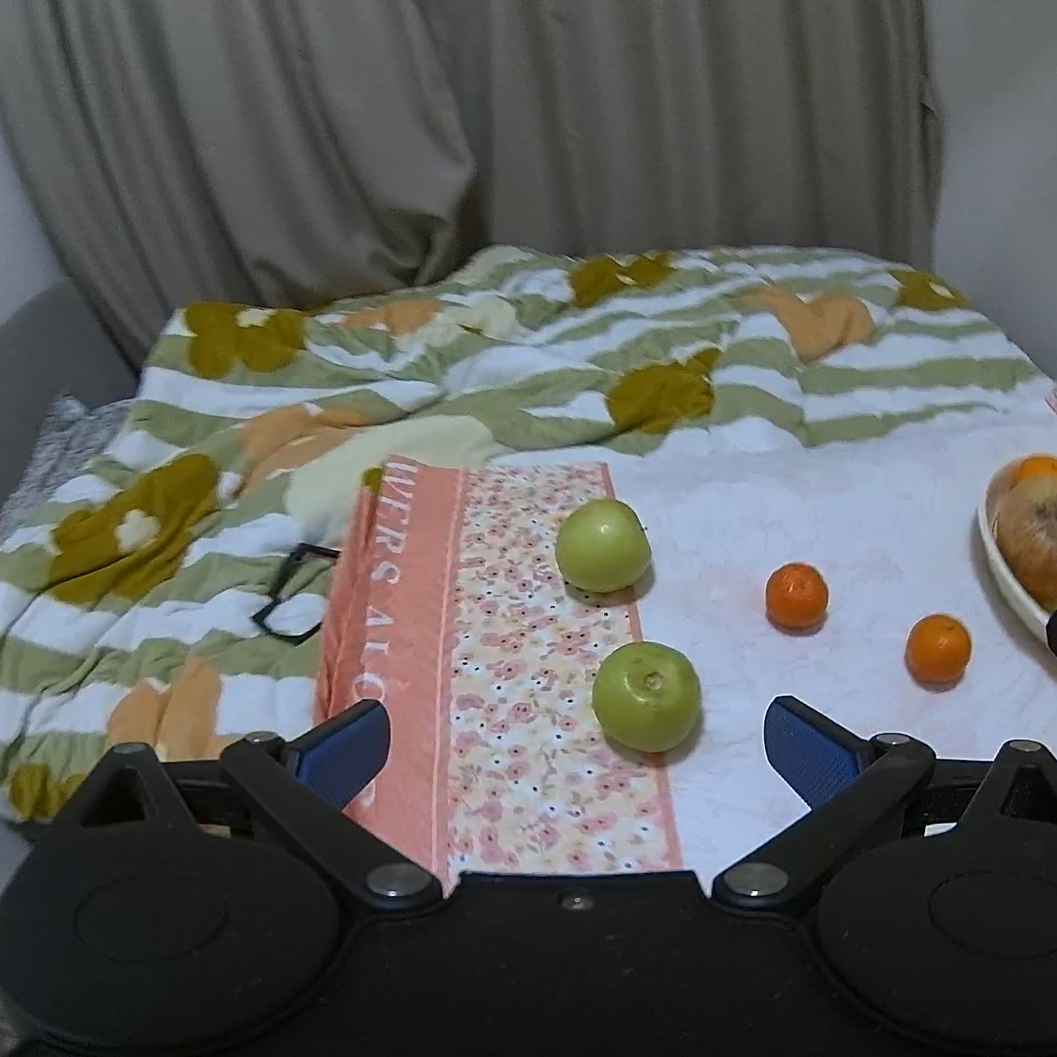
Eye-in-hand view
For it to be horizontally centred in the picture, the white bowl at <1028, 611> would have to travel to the left.
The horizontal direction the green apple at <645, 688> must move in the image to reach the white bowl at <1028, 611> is right.
